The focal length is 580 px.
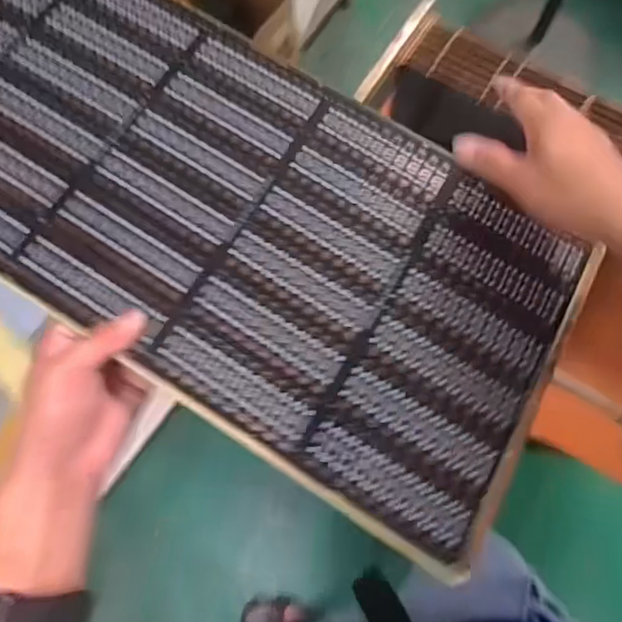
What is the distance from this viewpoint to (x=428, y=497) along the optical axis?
1.341 ft

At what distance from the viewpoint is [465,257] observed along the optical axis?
43.2cm

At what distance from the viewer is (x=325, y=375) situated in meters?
0.42

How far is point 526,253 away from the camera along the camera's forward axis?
43.2 cm

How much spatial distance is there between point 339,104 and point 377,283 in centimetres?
14.9

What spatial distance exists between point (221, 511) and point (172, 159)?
1.14 meters

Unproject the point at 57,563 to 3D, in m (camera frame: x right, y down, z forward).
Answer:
(-0.150, 0.142, 0.401)

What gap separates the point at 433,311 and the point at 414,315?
15 mm

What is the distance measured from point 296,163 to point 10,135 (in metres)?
0.22

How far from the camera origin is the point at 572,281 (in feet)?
1.41

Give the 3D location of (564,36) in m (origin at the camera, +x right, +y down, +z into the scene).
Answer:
(0.701, -0.760, 1.438)

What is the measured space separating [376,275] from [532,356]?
125 mm

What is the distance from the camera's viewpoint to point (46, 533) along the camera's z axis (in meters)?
0.40

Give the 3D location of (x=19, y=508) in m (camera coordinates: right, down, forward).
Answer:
(-0.174, 0.110, 0.395)

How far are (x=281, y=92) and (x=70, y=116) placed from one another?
0.540 ft

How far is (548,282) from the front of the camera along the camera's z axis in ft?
1.41

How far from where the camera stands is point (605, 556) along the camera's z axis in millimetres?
1265

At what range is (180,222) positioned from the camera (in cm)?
42.9
